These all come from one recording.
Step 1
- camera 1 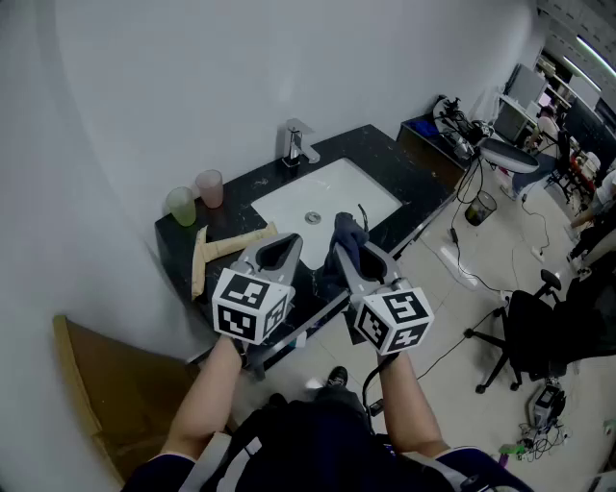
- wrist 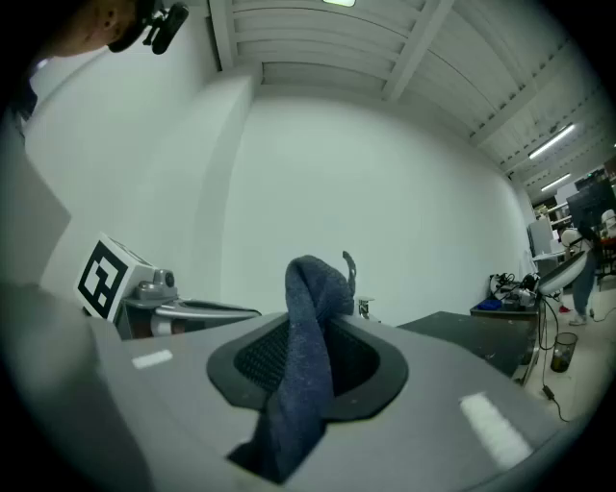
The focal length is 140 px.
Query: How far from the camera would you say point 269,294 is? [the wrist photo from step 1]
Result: The depth of point 269,294 is 540 millimetres.
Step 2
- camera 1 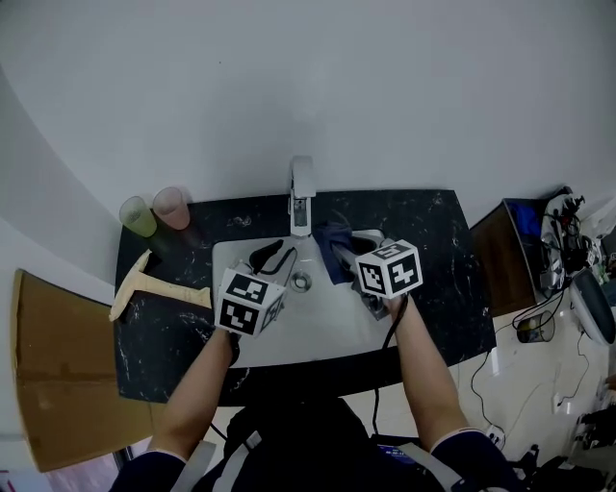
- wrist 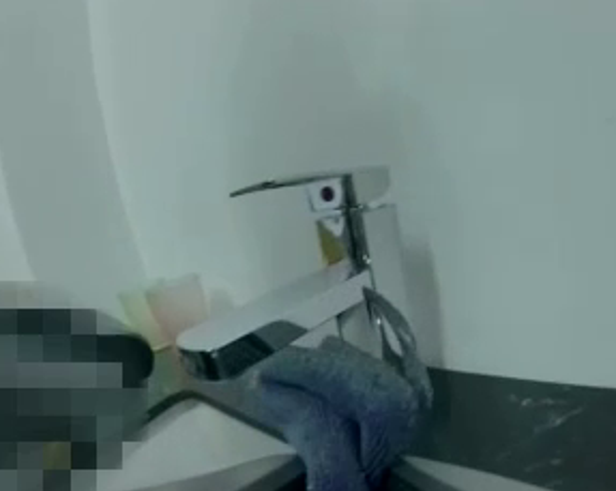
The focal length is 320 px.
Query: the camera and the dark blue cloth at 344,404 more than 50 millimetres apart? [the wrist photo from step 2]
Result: yes
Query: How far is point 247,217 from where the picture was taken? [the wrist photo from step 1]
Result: Seen from the camera, point 247,217 lies at a depth of 598 millimetres.
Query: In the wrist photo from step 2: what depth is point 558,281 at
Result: The camera is separated from point 558,281 by 182 millimetres.
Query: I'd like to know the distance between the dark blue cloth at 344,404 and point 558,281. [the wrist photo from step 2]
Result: A string stretched from the dark blue cloth at 344,404 to point 558,281 would measure 189 millimetres.
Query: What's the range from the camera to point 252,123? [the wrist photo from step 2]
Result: Point 252,123 is at a depth of 333 millimetres.
